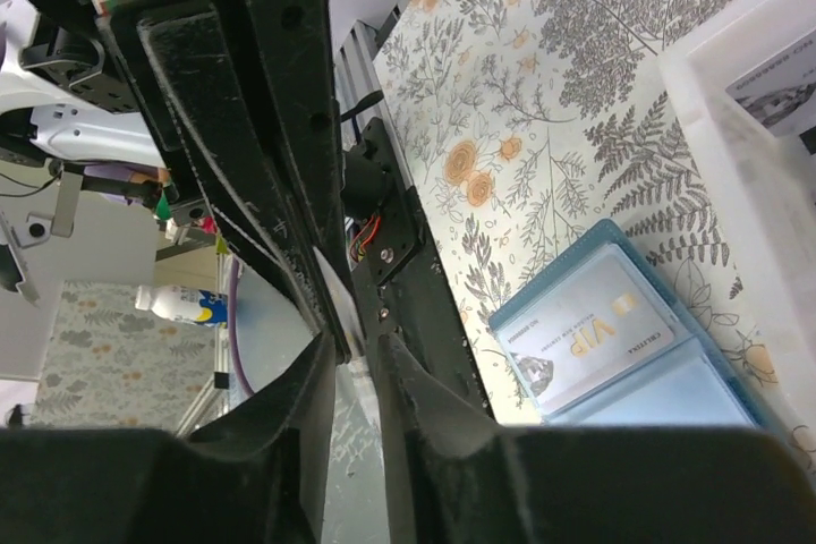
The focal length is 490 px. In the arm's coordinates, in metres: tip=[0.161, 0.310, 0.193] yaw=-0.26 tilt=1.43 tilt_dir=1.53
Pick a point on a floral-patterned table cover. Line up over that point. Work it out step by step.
Floral-patterned table cover: pixel (538, 129)
Going straight down, the gripper lands at: (664, 396)
Gap right in the image ≈ -0.042 m
Gap up in the image ≈ 0.199 m
Image right, in the arm's axes = (cos(yaw), sin(yaw)) = (cos(-0.26), sin(-0.26)) = (0.966, -0.257)
Image up, in the arm's axes = (-sin(yaw), cos(yaw)) = (0.257, 0.966)
Move = gap right · image right + gap up · image up = -0.042 · (0.966, -0.257) + 0.199 · (0.257, 0.966) = (0.011, 0.203) m
Target = tip + move = (0.161, 0.310) + (0.011, 0.203) = (0.172, 0.513) m
Length of the move = √(0.011² + 0.203²) = 0.203 m
Lined up before moving (within 0.02 m)? 0.203 ≥ 0.02, so no
